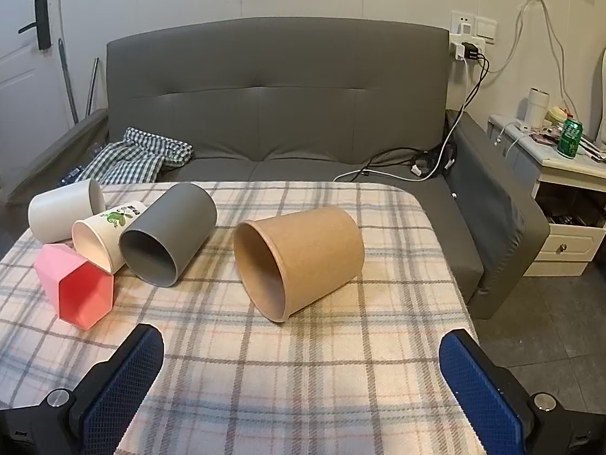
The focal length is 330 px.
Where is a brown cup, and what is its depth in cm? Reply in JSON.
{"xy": [295, 258], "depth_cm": 24.5}
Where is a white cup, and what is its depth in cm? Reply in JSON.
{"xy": [98, 233], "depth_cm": 28.3}
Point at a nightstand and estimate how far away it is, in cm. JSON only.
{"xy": [576, 241], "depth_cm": 89.1}
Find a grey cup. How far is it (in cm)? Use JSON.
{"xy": [167, 236], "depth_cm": 28.6}
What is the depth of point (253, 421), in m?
0.207
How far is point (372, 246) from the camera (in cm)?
37.0
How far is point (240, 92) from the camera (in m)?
0.951
